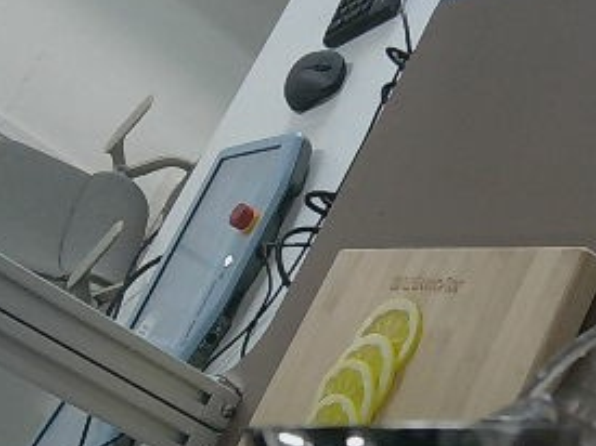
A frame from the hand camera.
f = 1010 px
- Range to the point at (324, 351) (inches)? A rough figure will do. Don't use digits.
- Twenty-five inches
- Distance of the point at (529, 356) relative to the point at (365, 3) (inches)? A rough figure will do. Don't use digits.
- Thirty-three inches
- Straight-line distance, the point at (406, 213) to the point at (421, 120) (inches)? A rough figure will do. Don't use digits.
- Four inches
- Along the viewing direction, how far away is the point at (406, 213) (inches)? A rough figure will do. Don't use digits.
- Twenty-seven inches
